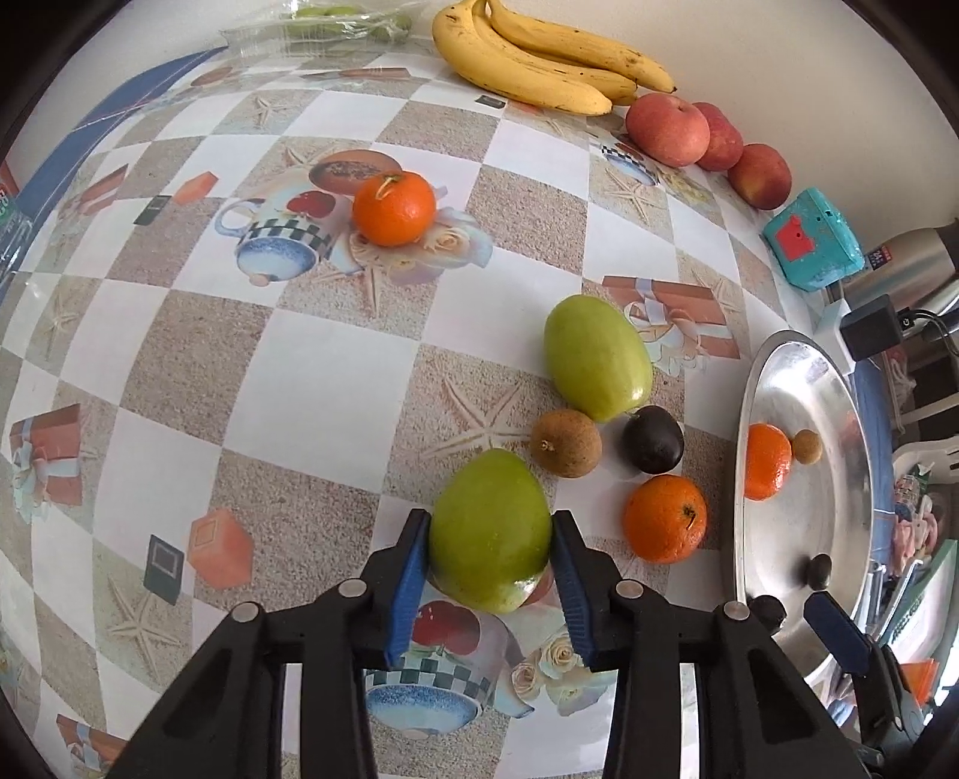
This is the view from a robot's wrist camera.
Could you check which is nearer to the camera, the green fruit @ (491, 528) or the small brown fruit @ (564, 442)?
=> The green fruit, I think.
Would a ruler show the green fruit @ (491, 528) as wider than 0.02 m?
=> Yes.
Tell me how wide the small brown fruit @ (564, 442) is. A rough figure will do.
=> 0.03 m
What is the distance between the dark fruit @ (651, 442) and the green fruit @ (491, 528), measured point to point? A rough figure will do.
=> It's about 0.08 m.
